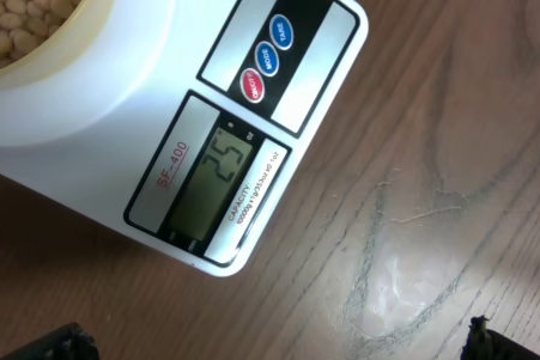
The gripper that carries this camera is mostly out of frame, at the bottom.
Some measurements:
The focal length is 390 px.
### Wrist camera view: which way, up or down, to aim the gripper at the scale located at column 174, row 171?
up

### I need the approach-axis distance from the fingertips to the scale located at column 174, row 171. Report lengths in inches. Digits only.
3.9

### What's the horizontal offset of the scale located at column 174, row 171 from the tool tip in this view? Report lengths in inches. Digits only. Positive means left.
1.9

